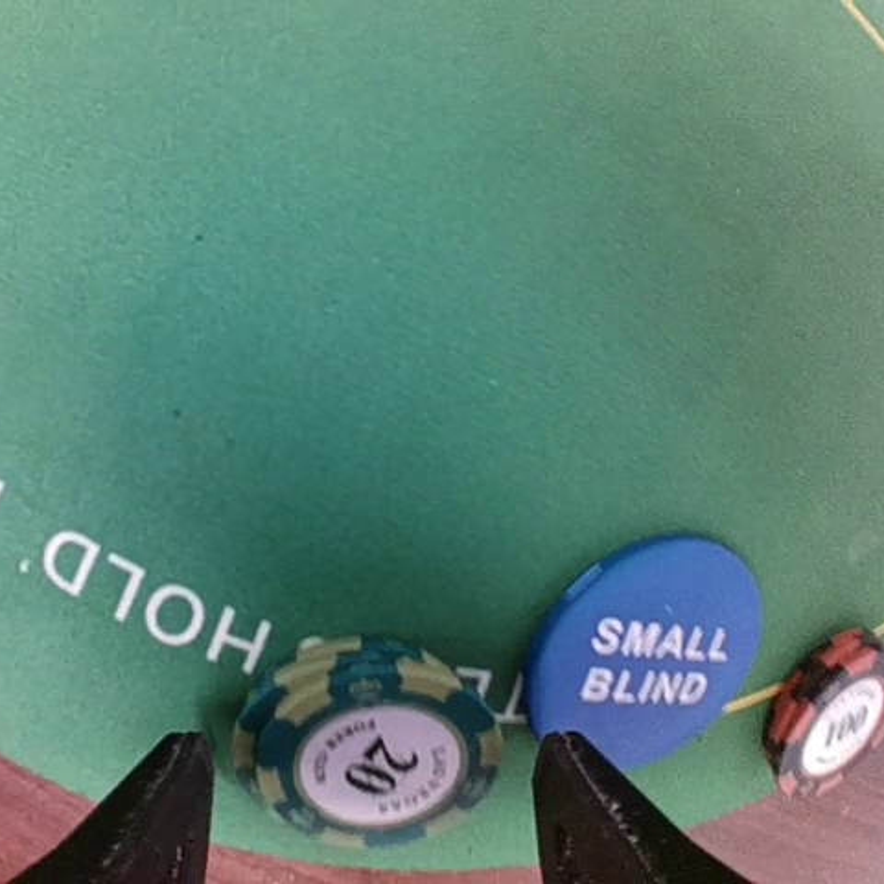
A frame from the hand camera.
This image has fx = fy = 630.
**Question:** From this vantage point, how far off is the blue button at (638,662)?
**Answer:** 0.097 meters.

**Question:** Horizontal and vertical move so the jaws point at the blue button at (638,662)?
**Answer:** Right: 0.046 meters, up: 0.013 meters.

